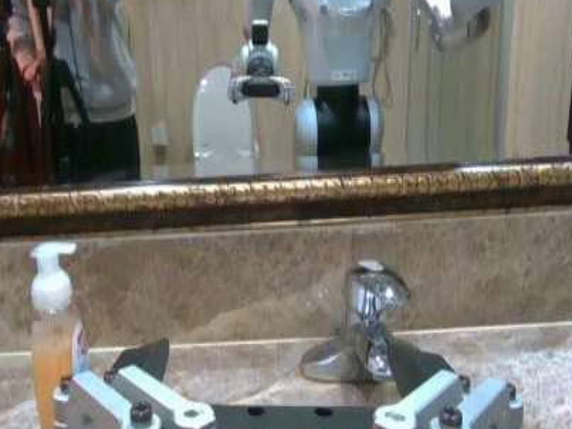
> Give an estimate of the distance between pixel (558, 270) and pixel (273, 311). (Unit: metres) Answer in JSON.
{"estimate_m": 0.32}
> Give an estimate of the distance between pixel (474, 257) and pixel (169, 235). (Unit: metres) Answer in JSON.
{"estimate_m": 0.33}
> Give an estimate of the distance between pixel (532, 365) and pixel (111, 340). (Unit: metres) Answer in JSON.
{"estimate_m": 0.45}
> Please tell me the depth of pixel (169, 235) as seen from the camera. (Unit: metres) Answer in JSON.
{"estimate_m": 0.49}
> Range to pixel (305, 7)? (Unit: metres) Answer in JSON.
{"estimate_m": 0.78}
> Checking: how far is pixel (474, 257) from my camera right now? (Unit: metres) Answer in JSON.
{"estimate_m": 0.52}
